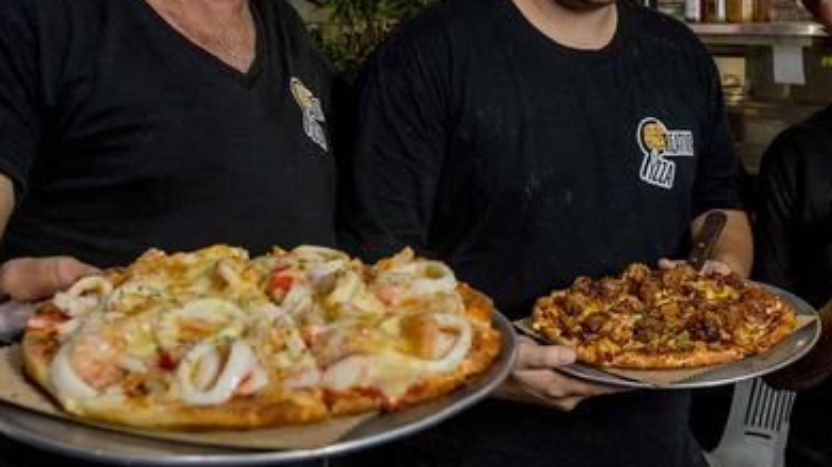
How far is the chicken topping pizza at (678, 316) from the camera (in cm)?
149.1
